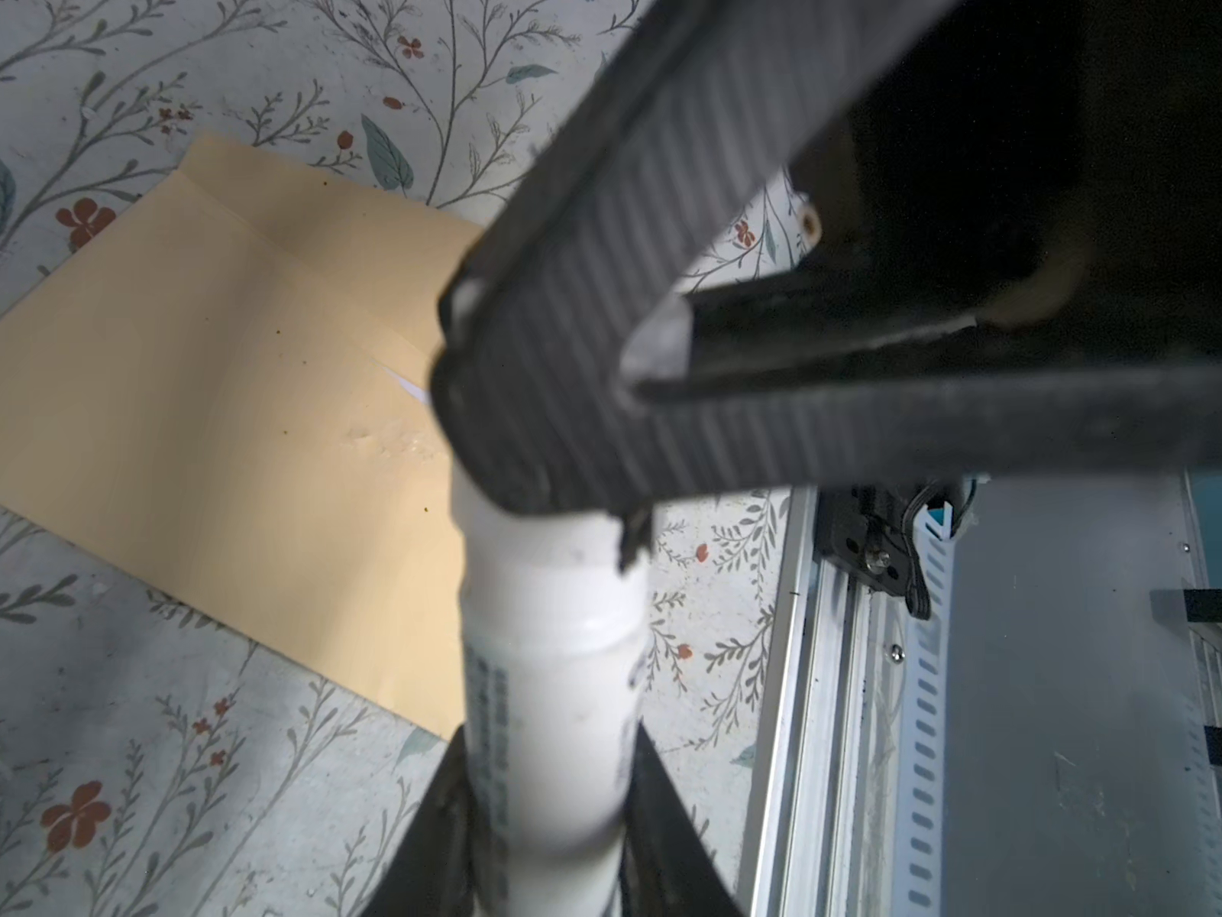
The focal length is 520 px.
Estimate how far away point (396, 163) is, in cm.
22.0
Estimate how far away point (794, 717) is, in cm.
25.2
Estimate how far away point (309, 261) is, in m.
0.191
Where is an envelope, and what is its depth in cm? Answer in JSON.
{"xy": [186, 409], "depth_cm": 16.5}
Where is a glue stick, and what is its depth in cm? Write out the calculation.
Pixel: (569, 701)
Edge pixels: (466, 695), (643, 685)
Size in the image = sqrt((643 - 466)^2 + (695 - 685)^2) = 177 px
Real size: about 2.2 cm
Distance = focal length * real size / size in the image = 520 * 2.2 / 177 = 6.5 cm
